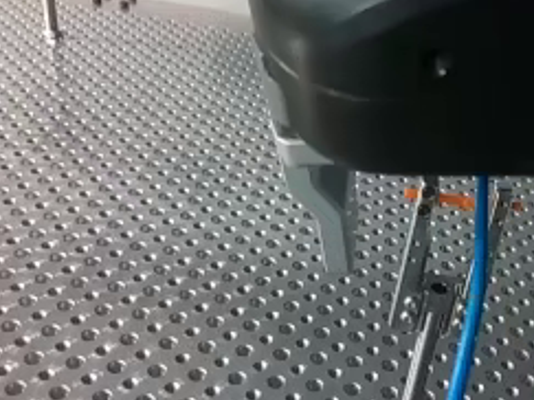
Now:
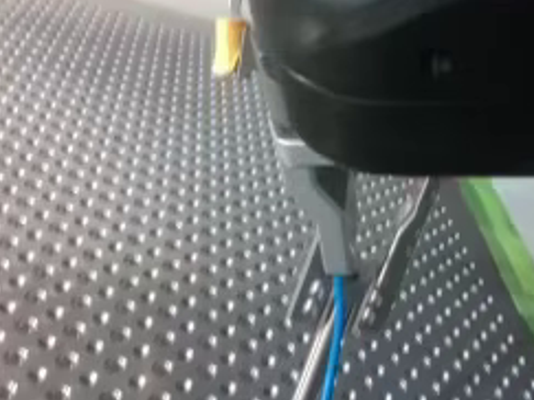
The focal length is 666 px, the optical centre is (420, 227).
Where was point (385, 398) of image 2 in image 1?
[512, 390]
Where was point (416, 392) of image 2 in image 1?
out of view
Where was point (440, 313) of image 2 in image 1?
out of view
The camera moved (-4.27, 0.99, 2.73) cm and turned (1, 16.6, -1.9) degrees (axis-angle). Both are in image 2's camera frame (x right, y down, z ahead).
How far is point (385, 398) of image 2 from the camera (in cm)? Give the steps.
Same point in image 1: (512, 390)
Lens distortion: small
Corrected for the turn = (512, 390) rotated by (-1, -16.6, 1.9) degrees = (312, 403)
Parallax in x = 312 - 385 = -73 px
Pixels from centre = 312 - 420 = -108 px
Depth = (focal length * move right - pixels from centre * move ahead) / parallax = (666 * (-4.27) - (-108) * 2.73) / (-73) = (-2843.82 - (-294.84)) / (-73) = -2548.98 / (-73) = 34.9 cm
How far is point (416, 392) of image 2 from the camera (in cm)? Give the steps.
Same point in image 1: out of view, so can't triangulate
Depth ~ 36.0 cm
